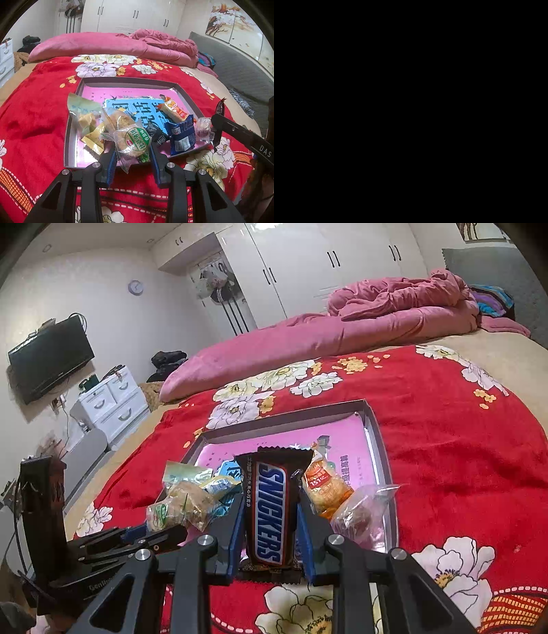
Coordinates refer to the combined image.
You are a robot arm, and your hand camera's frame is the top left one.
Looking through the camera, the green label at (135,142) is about 10.4 cm away.
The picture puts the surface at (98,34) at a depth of 48.6 cm.
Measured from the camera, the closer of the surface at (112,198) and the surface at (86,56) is the surface at (112,198).
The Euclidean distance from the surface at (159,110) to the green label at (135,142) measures 17.0 cm.
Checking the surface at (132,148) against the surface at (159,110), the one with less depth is the surface at (132,148).
